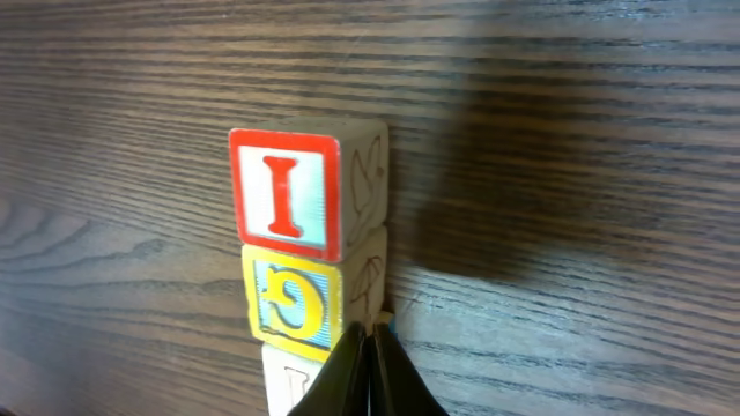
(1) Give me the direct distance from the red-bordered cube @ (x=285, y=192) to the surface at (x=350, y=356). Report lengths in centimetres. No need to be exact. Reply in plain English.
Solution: The actual distance between the red-bordered cube @ (x=285, y=192) and the surface at (x=350, y=356) is close to 4 centimetres.
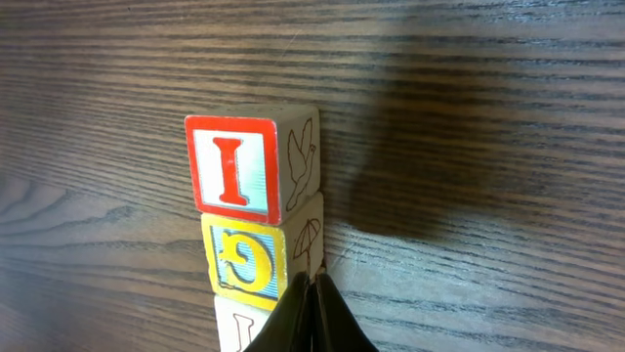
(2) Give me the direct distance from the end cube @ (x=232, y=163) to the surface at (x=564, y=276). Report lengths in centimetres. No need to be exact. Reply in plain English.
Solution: The actual distance between the end cube @ (x=232, y=163) and the surface at (x=564, y=276) is close to 10 centimetres.
